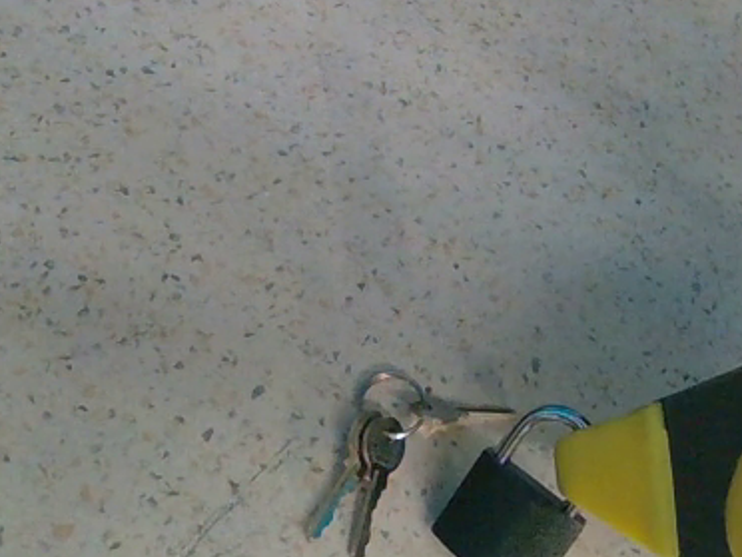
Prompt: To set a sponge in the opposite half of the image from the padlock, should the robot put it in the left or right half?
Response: Left.

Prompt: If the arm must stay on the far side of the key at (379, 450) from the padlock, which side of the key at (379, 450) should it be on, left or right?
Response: Left.

